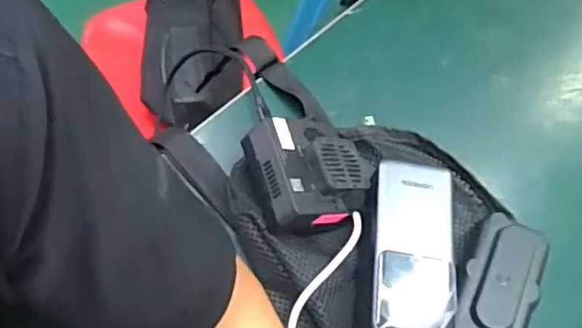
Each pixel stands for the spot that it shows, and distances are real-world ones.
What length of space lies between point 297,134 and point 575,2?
1.067 feet

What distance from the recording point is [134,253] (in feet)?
0.853

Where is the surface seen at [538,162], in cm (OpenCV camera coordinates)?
(20.0, 0.0, 49.8)

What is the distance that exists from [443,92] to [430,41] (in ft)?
0.172

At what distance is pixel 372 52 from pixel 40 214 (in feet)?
1.264

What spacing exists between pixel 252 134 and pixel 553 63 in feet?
0.958

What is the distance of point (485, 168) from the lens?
488 millimetres

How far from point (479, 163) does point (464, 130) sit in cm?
3.2

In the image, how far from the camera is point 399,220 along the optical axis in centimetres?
40.2

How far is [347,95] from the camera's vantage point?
502 mm

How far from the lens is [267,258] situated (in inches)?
15.99

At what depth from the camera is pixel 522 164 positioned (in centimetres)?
49.5

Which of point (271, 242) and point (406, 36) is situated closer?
point (271, 242)

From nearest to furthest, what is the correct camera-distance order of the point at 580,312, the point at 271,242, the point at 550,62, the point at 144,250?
the point at 144,250
the point at 271,242
the point at 580,312
the point at 550,62

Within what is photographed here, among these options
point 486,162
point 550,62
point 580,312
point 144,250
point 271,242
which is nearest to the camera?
point 144,250

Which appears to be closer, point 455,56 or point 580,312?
point 580,312

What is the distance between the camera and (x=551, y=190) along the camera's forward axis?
48.8 centimetres

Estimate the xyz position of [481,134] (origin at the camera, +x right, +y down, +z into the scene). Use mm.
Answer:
(156, -24, 503)

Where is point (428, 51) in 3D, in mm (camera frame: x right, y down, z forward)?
(119, -98, 532)

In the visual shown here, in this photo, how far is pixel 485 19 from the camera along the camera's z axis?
55.4 centimetres

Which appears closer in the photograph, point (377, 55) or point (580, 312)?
point (580, 312)

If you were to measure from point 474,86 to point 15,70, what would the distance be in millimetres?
429

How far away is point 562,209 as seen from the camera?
0.482 metres
